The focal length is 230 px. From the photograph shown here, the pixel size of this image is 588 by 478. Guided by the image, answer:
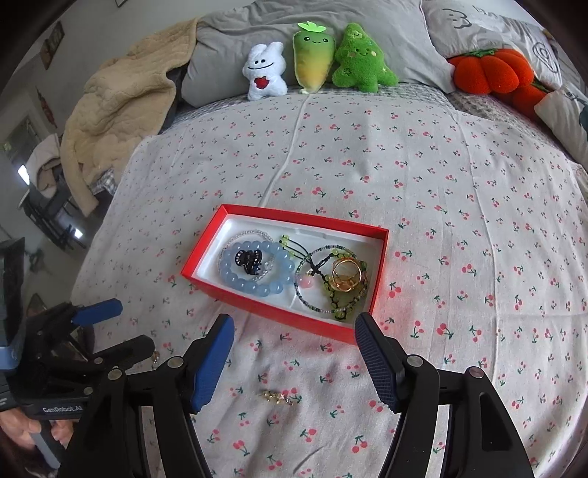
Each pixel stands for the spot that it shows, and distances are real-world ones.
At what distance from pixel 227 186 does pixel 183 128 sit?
304 millimetres

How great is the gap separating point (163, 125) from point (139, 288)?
65.9cm

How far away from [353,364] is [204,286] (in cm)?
15.7

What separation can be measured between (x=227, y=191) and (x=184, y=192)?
0.327 feet

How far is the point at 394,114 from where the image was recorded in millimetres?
304

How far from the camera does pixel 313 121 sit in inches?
13.54

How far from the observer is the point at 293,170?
0.32m

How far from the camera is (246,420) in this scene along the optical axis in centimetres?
16.8

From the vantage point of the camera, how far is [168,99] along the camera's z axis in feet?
1.90

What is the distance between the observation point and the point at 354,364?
178mm

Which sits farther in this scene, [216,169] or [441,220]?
[216,169]

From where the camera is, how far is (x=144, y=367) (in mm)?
210

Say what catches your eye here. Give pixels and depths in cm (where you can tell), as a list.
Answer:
- red box (257,307): 19.0 cm
- blue bead bracelet (254,283)

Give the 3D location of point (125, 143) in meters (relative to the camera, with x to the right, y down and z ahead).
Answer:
(-0.664, -0.449, 0.610)

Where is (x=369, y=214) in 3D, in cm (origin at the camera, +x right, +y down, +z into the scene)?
(8.5, -5.0, 24.5)

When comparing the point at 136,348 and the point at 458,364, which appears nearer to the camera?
the point at 136,348

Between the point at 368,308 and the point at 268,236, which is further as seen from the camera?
the point at 268,236

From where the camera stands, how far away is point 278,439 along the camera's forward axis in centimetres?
15.1
